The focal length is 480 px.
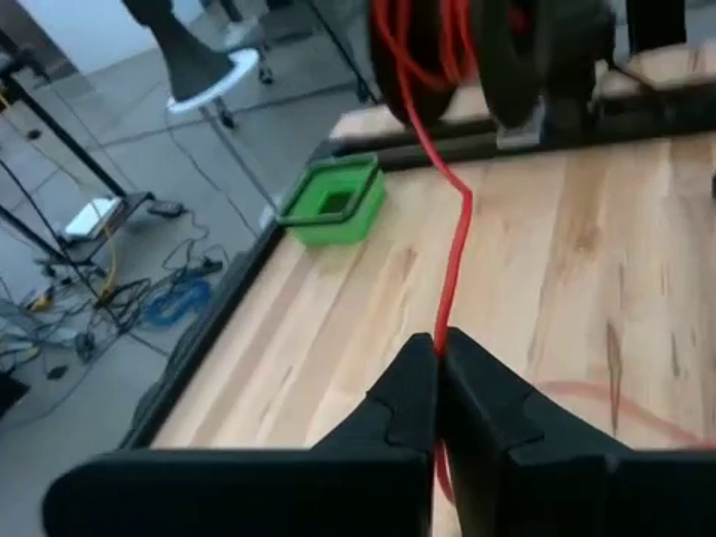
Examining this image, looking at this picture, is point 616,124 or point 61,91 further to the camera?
point 61,91

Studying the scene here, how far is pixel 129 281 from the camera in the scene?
2462 millimetres

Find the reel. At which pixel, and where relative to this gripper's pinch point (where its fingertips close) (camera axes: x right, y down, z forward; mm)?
(427, 46), offset (2, -84, 30)

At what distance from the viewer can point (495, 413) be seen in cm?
6.6

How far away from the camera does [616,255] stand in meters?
0.404

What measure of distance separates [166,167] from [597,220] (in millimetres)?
3307

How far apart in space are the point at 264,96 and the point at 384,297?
3240 millimetres

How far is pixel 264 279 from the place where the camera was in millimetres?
617

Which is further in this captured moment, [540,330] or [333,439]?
[540,330]

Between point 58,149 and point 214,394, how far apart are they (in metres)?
3.092

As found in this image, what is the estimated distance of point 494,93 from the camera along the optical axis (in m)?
0.135

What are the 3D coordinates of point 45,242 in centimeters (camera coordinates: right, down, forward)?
(-160.3, -13.3, 259.3)

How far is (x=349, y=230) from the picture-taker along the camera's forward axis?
56.5 centimetres

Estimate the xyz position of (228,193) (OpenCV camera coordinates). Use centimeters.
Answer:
(-68.1, -40.0, 263.1)

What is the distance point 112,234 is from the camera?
8.986 ft

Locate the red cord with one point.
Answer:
[445,309]

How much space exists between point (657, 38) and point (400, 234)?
0.626 m

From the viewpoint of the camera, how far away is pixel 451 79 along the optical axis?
0.142 metres

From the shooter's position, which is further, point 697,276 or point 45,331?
point 45,331
